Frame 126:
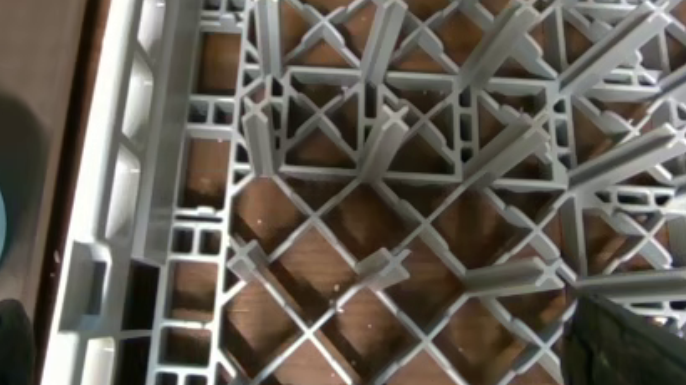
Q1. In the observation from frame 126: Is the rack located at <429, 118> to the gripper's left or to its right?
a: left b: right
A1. b

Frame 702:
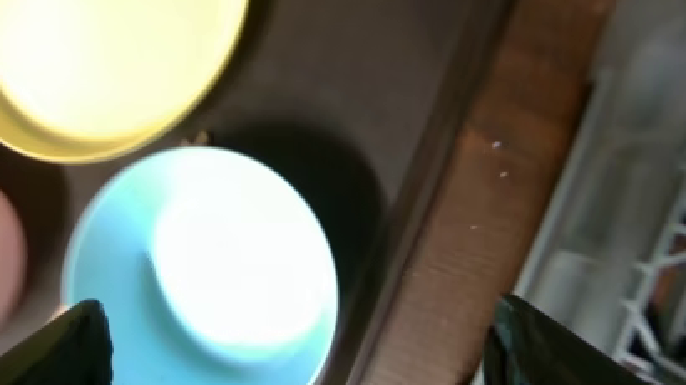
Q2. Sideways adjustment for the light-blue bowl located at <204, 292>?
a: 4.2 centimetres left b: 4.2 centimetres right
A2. a

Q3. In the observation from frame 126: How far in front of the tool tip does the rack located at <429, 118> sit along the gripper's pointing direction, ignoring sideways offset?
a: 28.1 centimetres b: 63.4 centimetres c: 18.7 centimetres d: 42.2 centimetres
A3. c

